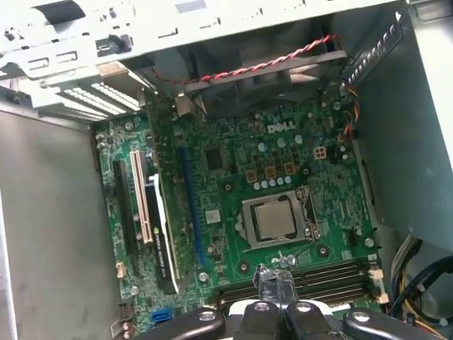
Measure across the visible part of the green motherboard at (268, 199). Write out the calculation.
Physical size ≈ 24.5 cm
Edge pixels: (108, 218), (363, 188)
Size in pixels = √((363 - 108)² + (218 - 188)²) = 257 px
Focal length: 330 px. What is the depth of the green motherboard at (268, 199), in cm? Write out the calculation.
Depth = focal length × physical size / size in pixels = 330 × 24.5 / 257 = 31.5 cm
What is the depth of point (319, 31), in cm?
18.4
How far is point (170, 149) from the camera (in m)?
0.28
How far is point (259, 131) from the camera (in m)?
0.32
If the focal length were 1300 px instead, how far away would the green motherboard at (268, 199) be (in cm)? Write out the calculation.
Depth = focal length × physical size / size in pixels = 1300 × 24.5 / 257 = 123.9 cm
